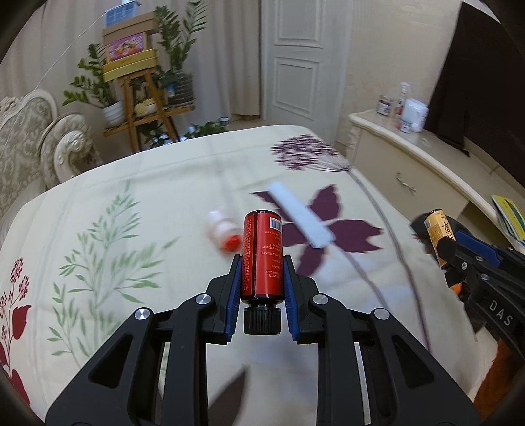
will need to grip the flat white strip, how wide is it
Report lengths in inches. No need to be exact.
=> 1 inch
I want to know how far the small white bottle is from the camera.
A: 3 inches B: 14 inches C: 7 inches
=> C
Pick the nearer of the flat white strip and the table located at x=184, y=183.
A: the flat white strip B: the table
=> A
